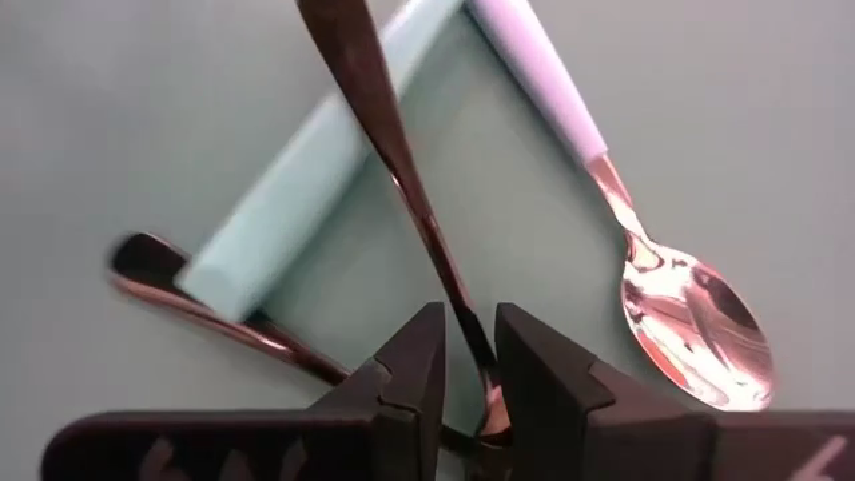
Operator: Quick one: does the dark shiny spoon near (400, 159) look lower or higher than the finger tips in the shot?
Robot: The dark shiny spoon near (400, 159) is higher in the shot.
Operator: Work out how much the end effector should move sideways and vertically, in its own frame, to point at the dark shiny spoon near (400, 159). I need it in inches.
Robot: The in-plane displacement from the gripper axis to the dark shiny spoon near (400, 159) amounts to 0.7 inches left and 1.5 inches up.
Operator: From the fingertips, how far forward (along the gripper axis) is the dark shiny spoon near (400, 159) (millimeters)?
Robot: About 13 millimeters along the axis.
